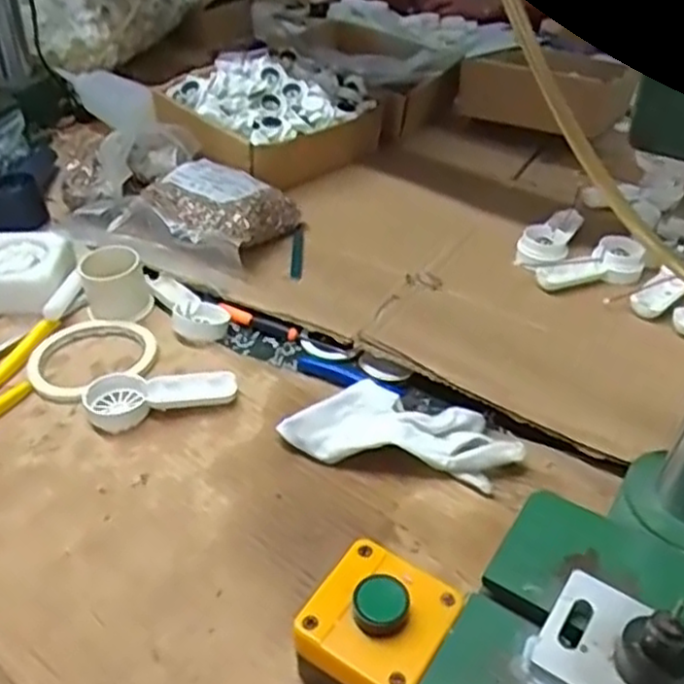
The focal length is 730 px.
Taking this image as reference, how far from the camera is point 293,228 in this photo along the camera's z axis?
2.407 feet

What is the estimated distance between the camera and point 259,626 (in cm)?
42.3

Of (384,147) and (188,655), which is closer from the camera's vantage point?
(188,655)

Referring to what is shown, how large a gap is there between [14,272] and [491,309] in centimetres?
42.3

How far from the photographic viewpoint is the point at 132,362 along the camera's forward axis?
0.599 m

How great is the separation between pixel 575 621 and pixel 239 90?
65.5 cm

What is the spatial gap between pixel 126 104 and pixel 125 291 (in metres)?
0.431

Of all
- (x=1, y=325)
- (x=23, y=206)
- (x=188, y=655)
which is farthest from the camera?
(x=23, y=206)

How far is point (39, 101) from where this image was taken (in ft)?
2.955

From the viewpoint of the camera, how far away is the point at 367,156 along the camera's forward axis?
866 millimetres

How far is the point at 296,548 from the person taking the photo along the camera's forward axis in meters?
0.466

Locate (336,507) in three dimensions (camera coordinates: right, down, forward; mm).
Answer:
(-4, 111, 486)

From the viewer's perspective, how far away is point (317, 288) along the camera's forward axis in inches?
26.39

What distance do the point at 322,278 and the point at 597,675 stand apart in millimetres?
426

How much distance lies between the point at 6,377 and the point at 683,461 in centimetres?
48.9

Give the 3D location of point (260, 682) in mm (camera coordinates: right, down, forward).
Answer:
(-44, 186, 398)

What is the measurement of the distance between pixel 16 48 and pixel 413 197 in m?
0.523

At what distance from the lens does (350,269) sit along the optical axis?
27.19 inches

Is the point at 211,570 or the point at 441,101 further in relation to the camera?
the point at 441,101

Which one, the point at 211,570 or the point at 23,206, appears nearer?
the point at 211,570

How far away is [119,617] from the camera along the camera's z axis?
0.424 meters

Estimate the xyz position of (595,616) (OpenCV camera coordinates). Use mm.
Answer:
(124, 135, 358)

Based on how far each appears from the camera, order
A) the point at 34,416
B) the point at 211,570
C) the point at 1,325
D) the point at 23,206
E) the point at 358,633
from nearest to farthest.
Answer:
the point at 358,633, the point at 211,570, the point at 34,416, the point at 1,325, the point at 23,206
